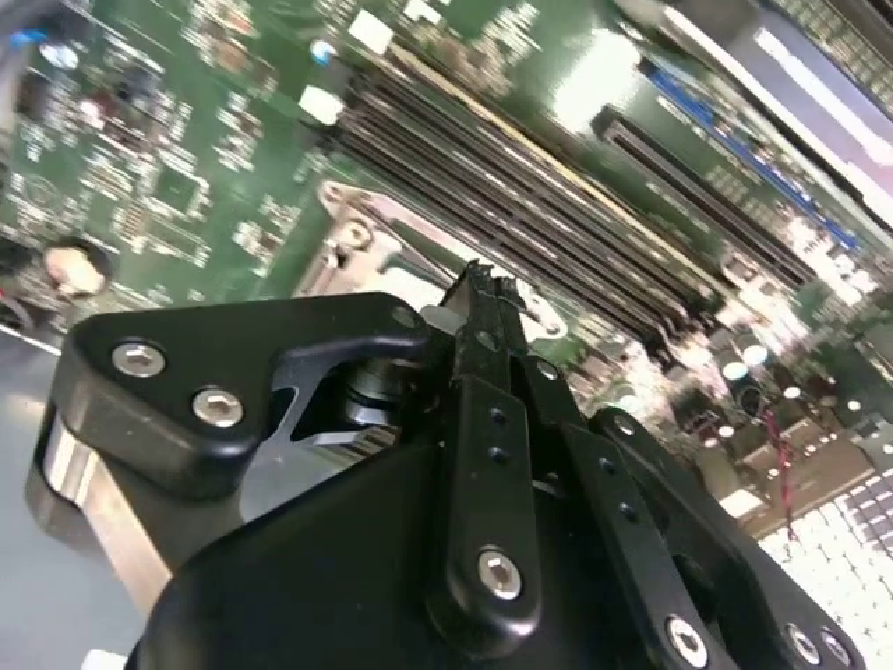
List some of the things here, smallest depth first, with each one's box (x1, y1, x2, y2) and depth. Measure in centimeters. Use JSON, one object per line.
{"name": "green circuit board", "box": [772, 0, 893, 114], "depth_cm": 14.9}
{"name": "blue memory module", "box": [640, 59, 858, 250], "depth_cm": 15.6}
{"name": "green circuit board", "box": [0, 0, 887, 406], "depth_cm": 17.7}
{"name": "red wire", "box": [765, 409, 798, 542], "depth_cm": 22.3}

